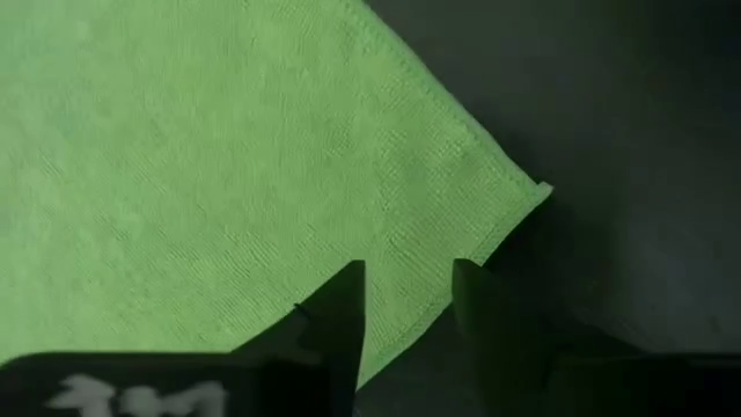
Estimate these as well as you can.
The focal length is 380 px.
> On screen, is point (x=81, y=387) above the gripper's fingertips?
no
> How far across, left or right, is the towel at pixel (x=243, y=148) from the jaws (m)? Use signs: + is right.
-0.065
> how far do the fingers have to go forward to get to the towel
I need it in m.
0.062
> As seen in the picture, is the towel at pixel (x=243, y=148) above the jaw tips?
yes
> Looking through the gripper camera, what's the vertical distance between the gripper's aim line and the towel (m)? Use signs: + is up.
0.024
